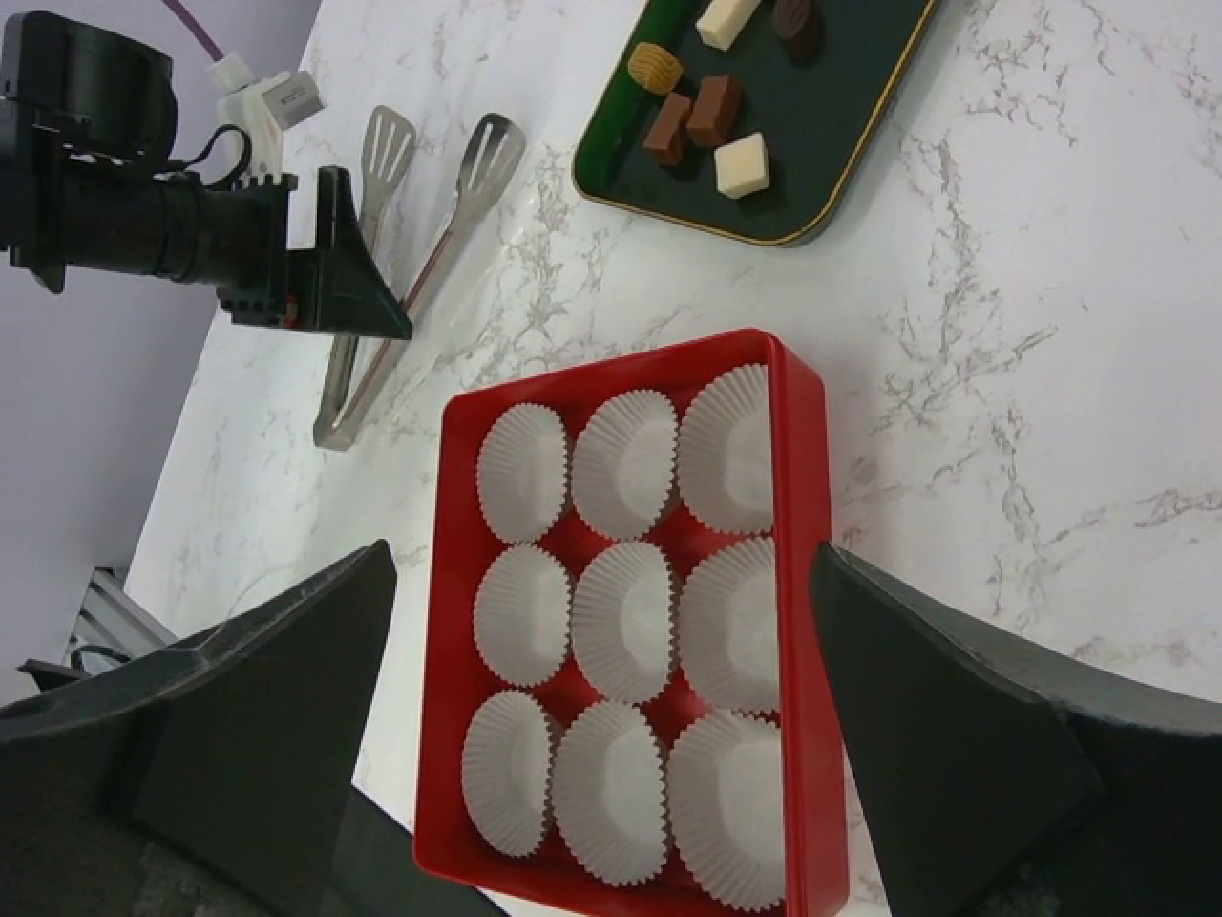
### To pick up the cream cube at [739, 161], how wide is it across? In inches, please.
1.1in.

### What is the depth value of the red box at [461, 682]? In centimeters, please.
40.7cm.

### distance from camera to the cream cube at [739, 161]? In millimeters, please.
396mm.

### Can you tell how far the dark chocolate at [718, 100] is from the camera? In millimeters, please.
417mm.

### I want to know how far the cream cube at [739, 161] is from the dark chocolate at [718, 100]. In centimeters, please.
4.8cm.

